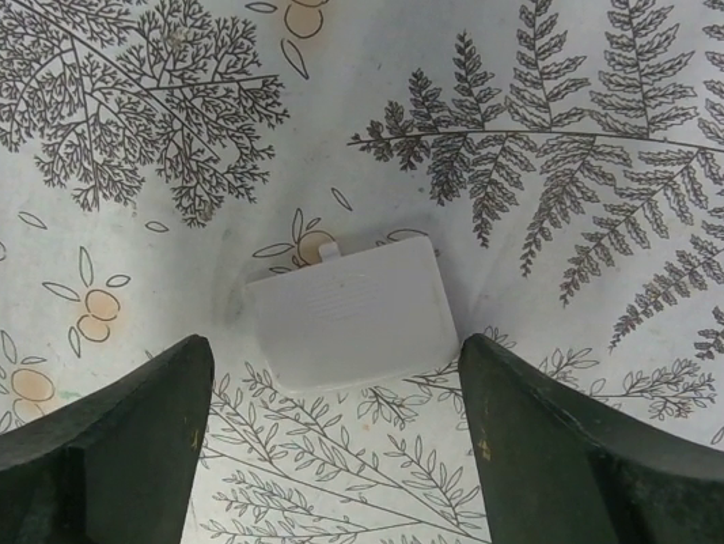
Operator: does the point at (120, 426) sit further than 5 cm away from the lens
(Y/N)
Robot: Y
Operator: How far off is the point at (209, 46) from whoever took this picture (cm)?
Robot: 12.9 cm
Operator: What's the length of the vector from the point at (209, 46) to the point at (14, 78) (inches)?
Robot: 1.9 in
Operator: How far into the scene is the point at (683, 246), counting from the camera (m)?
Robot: 0.141 m
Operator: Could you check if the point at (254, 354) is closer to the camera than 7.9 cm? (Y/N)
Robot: N
